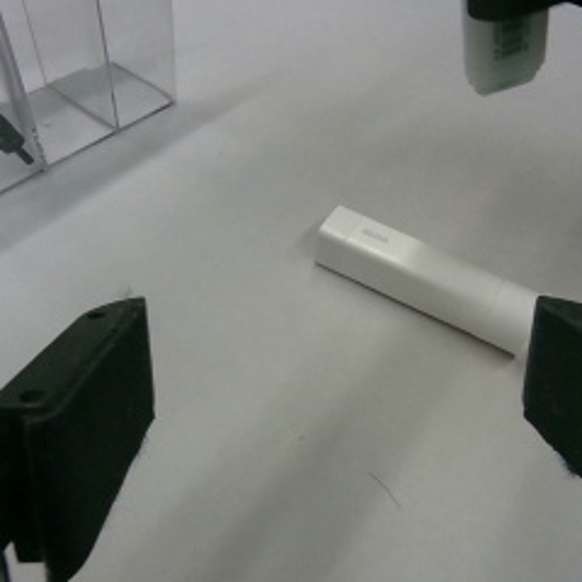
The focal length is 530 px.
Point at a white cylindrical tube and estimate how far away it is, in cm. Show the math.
Location: (464, 297)
Endpoints: (416, 306), (439, 253)
Size in pixels = sqrt((439 - 416)^2 + (306 - 253)^2) = 58 px
Physical size: about 2.2 cm
Depth = focal length * physical size / size in pixels = 530 * 2.2 / 58 = 20.1 cm
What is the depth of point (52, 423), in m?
0.063
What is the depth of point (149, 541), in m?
0.147
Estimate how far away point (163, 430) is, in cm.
16.7
